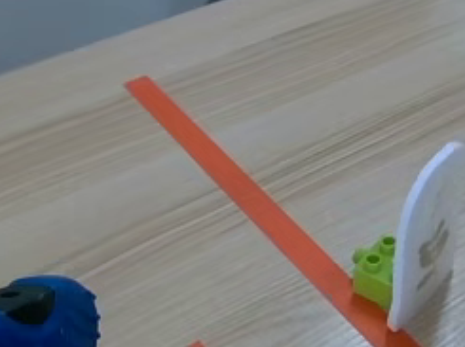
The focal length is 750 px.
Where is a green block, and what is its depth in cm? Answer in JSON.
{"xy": [372, 262], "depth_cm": 39.3}
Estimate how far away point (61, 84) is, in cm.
52.1
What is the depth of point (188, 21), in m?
0.58
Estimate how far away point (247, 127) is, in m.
0.50
